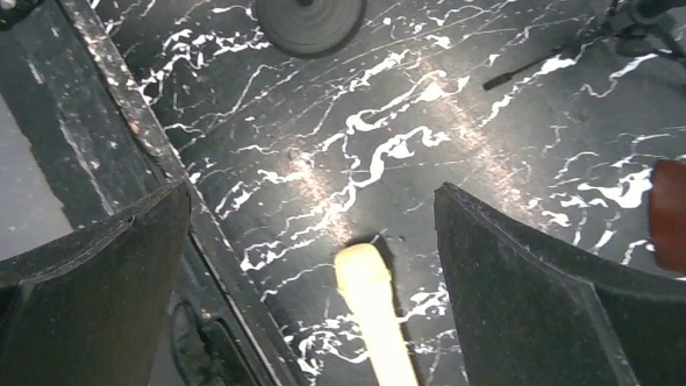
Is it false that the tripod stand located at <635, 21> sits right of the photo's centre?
No.
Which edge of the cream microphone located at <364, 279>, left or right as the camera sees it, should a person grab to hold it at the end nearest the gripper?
Left.
